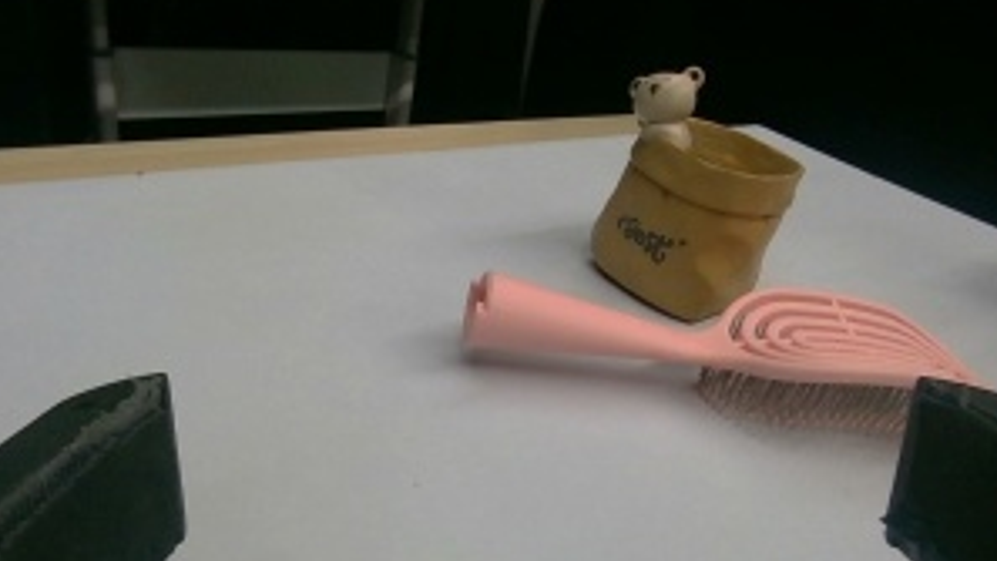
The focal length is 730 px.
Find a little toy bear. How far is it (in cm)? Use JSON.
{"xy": [666, 92], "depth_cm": 32.7}
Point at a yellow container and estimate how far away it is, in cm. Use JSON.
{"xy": [689, 220], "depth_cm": 33.0}
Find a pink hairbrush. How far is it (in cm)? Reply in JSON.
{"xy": [814, 357], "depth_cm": 28.5}
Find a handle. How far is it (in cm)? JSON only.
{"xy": [525, 317], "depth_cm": 27.5}
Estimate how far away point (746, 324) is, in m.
0.31
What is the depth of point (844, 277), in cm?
45.0
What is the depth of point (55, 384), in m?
0.24
